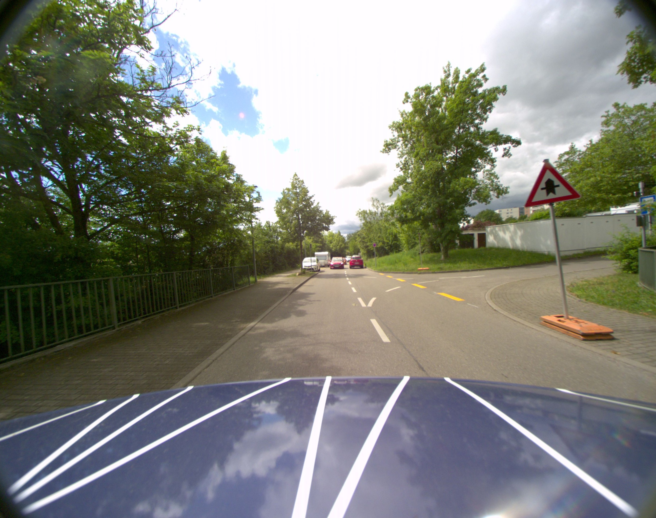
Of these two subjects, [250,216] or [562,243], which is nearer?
[250,216]

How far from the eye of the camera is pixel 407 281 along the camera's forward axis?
13.0 meters

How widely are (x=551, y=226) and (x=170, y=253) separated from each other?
24.9m

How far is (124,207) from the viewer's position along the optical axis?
6.99 meters

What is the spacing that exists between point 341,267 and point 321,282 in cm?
1708

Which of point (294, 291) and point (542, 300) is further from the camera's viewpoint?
point (294, 291)

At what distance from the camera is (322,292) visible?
36.4 ft

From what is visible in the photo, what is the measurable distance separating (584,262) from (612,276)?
26.8 feet

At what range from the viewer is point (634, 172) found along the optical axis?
821 inches

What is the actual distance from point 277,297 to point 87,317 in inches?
216

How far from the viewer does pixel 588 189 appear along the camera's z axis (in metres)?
23.2

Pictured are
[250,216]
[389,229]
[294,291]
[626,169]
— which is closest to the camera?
[294,291]

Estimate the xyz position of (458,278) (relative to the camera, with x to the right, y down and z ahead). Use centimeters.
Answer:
(719, 95, 1285)

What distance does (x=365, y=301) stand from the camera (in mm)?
8213

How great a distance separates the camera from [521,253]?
61.6ft

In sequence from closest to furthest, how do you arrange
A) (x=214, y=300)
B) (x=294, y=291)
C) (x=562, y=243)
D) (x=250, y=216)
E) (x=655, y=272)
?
1. (x=655, y=272)
2. (x=214, y=300)
3. (x=294, y=291)
4. (x=250, y=216)
5. (x=562, y=243)

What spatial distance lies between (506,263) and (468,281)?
7596 millimetres

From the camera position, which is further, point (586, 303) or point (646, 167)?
point (646, 167)

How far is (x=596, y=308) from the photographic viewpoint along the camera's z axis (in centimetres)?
528

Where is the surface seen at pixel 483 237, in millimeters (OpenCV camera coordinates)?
(21265, -3258, 31774)

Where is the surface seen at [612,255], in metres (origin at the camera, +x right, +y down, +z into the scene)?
(11.53, -0.25, 9.37)

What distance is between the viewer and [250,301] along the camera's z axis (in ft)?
29.3

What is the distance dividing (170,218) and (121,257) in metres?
3.13
